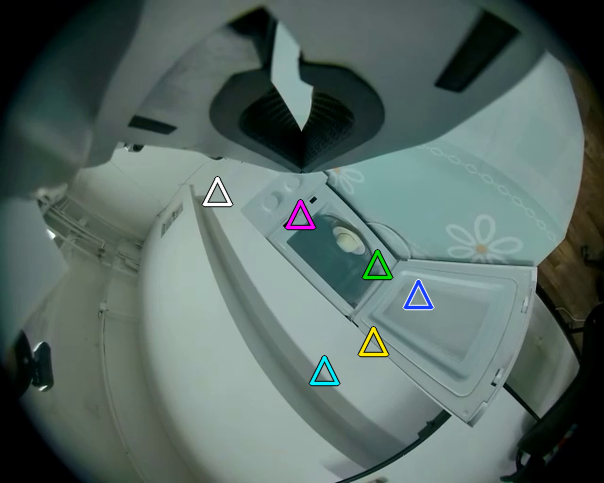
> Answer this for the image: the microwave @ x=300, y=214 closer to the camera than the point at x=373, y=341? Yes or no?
no
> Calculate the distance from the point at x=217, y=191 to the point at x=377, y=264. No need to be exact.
2174 millimeters
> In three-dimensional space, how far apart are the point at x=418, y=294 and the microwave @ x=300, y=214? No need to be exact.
354 millimeters
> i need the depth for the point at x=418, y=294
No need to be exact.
264 millimeters
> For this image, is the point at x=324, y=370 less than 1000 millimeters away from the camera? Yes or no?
yes
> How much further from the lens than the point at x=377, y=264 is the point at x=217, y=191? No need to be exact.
1373 millimeters
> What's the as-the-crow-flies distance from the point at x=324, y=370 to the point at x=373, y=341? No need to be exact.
541 millimeters
